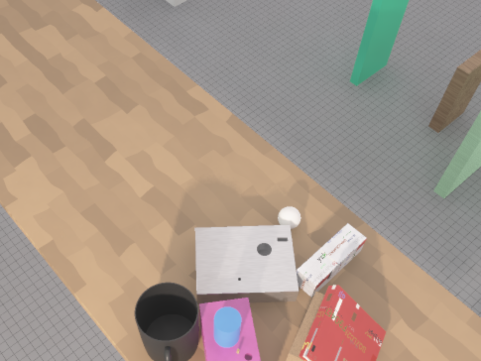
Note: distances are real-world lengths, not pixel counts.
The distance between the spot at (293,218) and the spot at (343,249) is 10.9 centimeters.
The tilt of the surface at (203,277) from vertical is 90°.
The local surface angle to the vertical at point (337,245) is 90°.
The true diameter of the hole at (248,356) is 1.2 centimeters.
